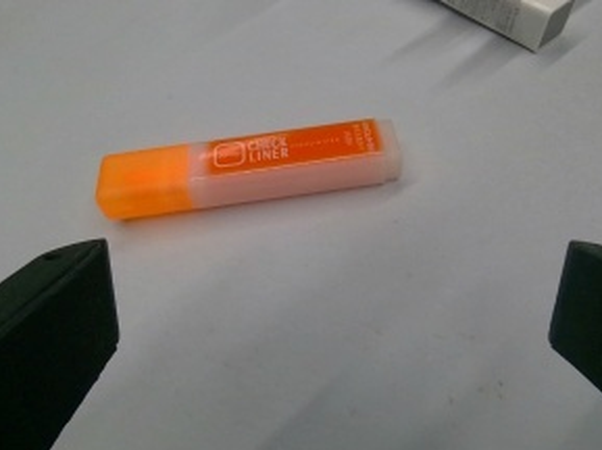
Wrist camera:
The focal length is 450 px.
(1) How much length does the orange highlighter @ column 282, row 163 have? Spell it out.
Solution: five inches
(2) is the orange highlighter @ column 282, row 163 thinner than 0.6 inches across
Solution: no
